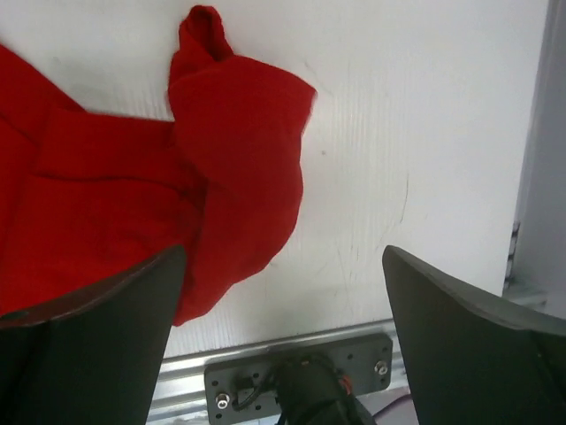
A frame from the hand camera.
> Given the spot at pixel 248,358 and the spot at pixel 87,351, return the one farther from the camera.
The spot at pixel 248,358
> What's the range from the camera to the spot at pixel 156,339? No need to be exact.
118 mm
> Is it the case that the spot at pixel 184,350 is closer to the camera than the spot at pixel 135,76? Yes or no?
No
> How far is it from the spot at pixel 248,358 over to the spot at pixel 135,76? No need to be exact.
269 mm
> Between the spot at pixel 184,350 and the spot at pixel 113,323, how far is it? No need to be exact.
260 mm
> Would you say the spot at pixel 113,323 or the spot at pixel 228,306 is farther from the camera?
The spot at pixel 228,306
